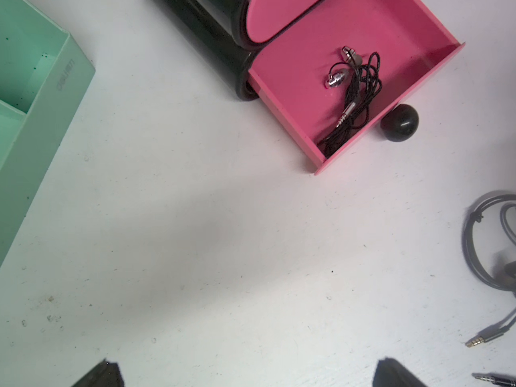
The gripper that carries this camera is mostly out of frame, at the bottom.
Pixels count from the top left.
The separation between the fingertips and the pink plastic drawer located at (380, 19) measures 13.2 inches.
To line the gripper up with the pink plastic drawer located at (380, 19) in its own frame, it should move 5.4 inches to the right and 5.4 inches up.
